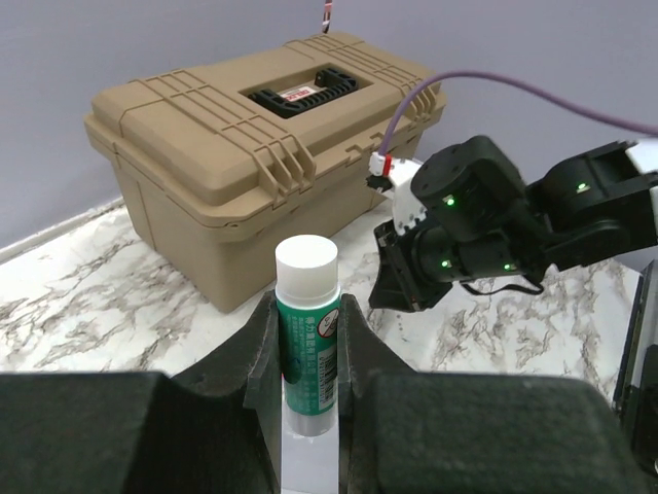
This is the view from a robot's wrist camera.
Input: Q: distance between the white cap located at (306, 257) and the green glue stick located at (306, 290)? Round it.
Output: about 1 centimetre
Input: Let me know the depth of the green glue stick. Round it.
Output: about 11 centimetres
